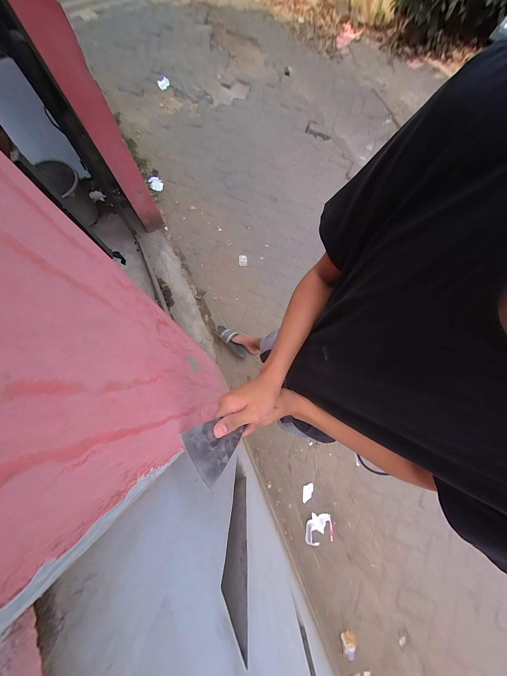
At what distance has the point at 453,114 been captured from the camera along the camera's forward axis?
164 millimetres

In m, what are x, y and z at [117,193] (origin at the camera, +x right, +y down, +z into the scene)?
(-1.227, -1.313, 1.955)

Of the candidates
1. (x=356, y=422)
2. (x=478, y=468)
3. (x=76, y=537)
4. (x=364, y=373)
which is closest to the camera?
(x=76, y=537)

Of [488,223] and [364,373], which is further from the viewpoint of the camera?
[364,373]

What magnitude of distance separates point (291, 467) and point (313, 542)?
0.432m

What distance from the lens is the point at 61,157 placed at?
70.68 inches

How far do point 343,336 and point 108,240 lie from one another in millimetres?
2079

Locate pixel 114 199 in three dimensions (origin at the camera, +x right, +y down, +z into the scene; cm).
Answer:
(-124.3, -124.0, 193.4)

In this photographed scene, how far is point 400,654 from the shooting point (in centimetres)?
129.9

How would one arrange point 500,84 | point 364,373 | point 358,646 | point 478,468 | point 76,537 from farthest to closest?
1. point 358,646
2. point 364,373
3. point 478,468
4. point 500,84
5. point 76,537

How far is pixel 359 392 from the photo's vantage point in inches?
11.85

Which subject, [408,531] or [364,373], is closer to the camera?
[364,373]

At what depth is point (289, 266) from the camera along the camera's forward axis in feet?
5.876

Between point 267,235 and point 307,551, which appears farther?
point 267,235

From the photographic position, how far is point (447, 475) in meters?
0.222

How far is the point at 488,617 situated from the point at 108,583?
7.815 ft

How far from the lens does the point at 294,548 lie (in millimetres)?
1358

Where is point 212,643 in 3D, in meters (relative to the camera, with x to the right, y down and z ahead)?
(-0.041, 0.299, 0.211)

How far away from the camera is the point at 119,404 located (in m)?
0.166

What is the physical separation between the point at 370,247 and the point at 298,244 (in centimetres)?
173.8

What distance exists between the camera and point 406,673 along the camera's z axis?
1282 mm

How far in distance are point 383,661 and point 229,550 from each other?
1.870 m

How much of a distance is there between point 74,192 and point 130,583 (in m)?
2.313
